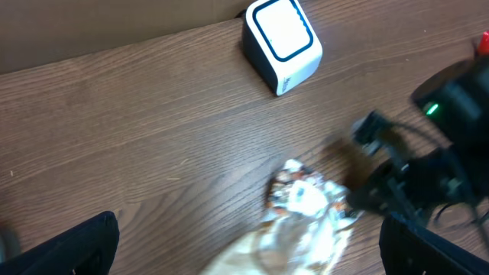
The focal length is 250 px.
What's the distance between the gripper's fingertips and the white barcode scanner seen at <283, 49>?

roughly 31 centimeters

